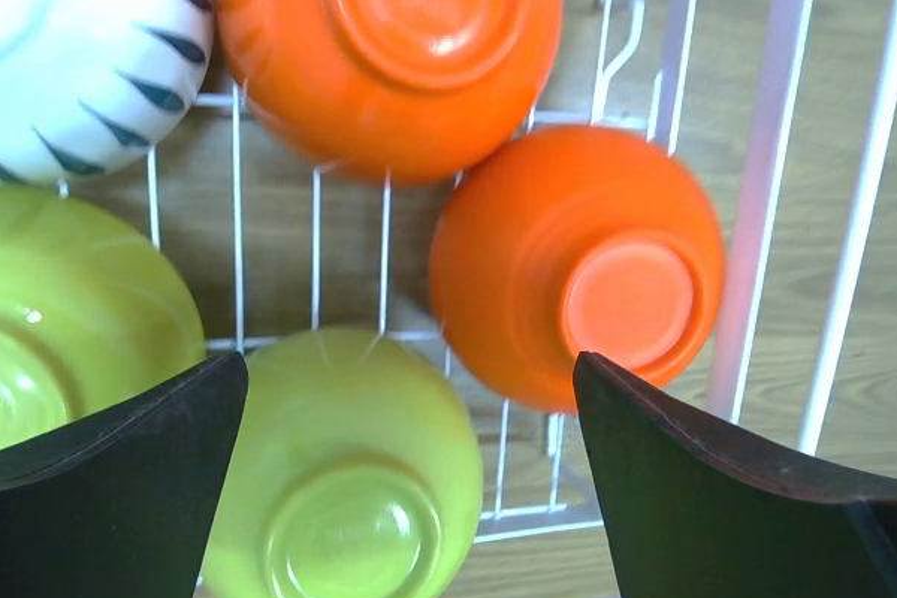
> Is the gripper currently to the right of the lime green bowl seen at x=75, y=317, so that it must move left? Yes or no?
Yes.
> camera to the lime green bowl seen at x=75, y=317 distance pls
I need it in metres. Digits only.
0.155
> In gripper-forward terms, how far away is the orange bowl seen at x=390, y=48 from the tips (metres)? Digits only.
0.058
